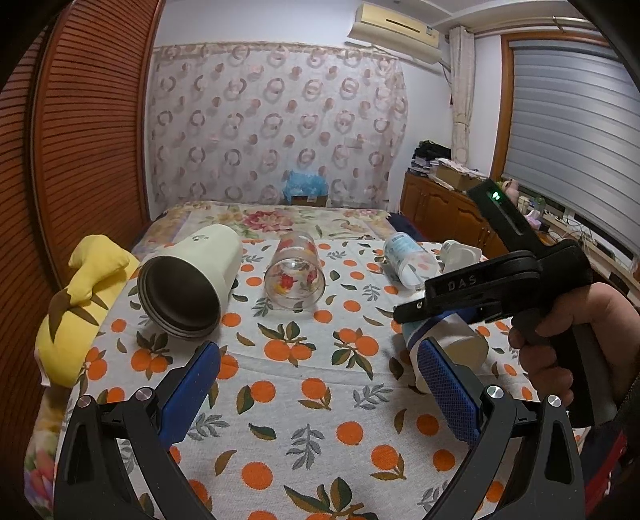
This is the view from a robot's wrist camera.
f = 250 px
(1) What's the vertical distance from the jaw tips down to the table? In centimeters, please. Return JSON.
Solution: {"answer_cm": 8.7}
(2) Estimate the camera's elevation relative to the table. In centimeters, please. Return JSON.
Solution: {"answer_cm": 18.5}
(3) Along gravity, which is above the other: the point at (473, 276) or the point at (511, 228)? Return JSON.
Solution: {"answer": "point at (511, 228)"}
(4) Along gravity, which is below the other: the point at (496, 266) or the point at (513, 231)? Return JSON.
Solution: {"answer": "point at (496, 266)"}
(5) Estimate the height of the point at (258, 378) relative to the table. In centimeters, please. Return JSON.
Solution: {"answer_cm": 0.0}
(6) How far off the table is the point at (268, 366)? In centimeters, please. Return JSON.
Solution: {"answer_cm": 0.0}
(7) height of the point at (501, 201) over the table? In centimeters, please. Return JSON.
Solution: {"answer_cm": 16.9}
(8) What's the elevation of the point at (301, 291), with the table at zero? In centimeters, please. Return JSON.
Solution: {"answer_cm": 1.7}
